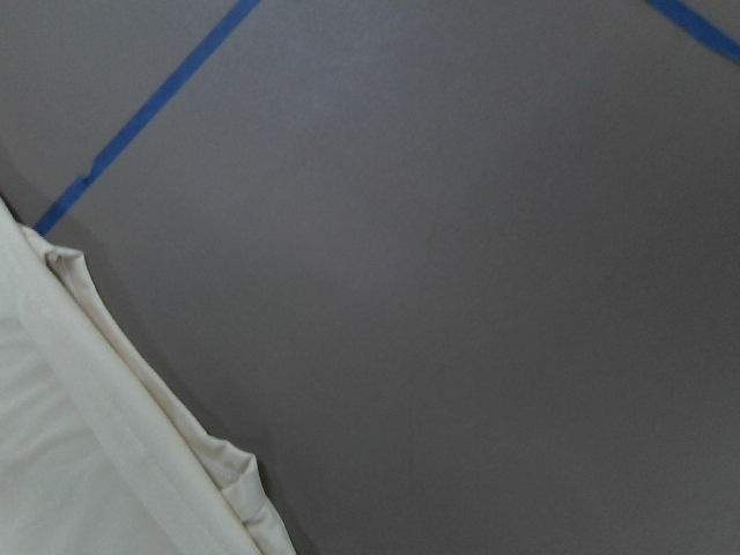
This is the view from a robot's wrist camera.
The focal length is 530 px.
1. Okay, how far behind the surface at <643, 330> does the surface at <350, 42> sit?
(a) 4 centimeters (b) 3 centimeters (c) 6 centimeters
(a)
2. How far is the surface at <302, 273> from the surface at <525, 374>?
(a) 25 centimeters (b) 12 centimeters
(b)
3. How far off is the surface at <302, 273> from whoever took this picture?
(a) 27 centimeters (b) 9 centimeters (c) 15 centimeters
(a)
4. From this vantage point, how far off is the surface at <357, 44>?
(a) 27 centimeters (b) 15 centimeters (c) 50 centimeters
(a)
